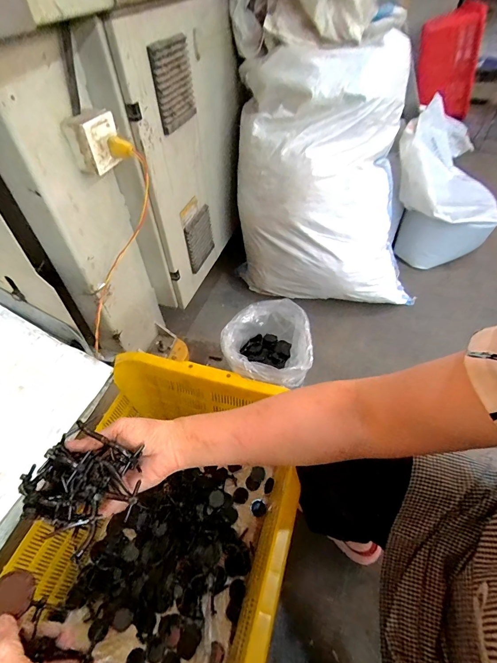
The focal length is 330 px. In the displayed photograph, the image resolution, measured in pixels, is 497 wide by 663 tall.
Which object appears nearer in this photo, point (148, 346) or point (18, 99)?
point (18, 99)

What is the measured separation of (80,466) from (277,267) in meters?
0.834

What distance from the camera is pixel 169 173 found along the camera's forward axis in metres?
0.766

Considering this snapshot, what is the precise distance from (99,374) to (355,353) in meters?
0.716

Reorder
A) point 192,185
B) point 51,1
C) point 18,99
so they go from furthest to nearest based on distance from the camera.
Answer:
point 192,185, point 18,99, point 51,1

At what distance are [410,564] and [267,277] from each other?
33.23 inches

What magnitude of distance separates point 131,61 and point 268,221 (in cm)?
49.1

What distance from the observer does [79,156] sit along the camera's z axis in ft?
1.954

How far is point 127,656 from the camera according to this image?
0.576 m

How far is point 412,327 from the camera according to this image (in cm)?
109.9

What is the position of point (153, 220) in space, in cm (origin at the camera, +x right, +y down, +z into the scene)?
(-21.9, -25.6, 76.7)

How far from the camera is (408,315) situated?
43.95 inches

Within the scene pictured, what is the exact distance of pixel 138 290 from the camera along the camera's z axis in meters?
0.868

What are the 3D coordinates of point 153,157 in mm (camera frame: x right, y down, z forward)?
(-198, -360, 695)

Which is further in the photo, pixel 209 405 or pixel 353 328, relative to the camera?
pixel 353 328

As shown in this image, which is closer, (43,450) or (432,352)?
(43,450)

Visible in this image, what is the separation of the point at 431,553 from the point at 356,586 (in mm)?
369

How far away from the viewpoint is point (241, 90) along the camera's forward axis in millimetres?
961

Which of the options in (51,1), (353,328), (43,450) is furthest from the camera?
(353,328)

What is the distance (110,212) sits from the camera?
2.367ft

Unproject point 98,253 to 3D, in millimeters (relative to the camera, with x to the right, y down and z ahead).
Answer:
(-313, -162, 699)

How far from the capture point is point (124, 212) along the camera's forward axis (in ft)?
2.502

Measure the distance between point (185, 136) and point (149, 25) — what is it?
20.6 centimetres
